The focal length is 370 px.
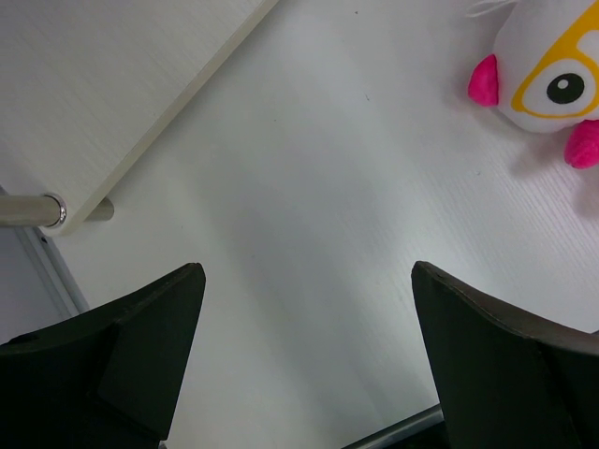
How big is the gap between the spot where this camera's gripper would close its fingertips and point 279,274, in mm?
201

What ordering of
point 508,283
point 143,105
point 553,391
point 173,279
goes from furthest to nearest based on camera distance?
1. point 508,283
2. point 143,105
3. point 173,279
4. point 553,391

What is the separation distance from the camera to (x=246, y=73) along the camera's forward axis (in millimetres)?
341

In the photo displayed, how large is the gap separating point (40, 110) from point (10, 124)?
3.1 centimetres

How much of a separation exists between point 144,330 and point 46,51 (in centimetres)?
31.7

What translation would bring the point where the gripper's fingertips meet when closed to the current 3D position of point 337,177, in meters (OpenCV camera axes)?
(0.029, -0.063, 0.184)

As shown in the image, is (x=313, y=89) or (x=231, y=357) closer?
(x=313, y=89)

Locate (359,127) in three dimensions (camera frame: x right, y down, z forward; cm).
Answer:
(5.0, -8.7, 32.8)

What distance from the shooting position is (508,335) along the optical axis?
0.078 meters

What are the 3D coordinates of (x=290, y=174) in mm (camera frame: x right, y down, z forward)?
(-13, -47, 340)

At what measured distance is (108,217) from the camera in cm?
36.7

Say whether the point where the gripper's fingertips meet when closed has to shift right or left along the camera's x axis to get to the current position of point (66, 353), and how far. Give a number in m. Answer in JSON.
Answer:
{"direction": "left", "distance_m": 0.045}

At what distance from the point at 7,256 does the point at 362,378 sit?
0.406 metres

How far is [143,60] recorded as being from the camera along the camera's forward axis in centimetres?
28.8

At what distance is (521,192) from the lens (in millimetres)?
309

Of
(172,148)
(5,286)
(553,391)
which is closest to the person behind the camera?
(553,391)

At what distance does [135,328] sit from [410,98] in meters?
0.298

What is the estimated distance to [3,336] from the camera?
1.193 ft

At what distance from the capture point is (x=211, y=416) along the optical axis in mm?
365

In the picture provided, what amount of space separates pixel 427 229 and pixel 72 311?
0.385m

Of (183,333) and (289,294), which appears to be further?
(289,294)

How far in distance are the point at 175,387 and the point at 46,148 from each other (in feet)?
0.919

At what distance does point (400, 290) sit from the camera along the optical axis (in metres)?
0.330

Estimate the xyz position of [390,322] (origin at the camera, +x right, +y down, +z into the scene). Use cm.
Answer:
(7.9, 8.9, 33.3)

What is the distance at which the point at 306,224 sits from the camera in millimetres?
340

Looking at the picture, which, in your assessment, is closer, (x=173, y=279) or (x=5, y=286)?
(x=173, y=279)

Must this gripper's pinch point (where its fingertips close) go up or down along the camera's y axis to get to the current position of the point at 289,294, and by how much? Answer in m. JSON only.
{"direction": "down", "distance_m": 0.046}
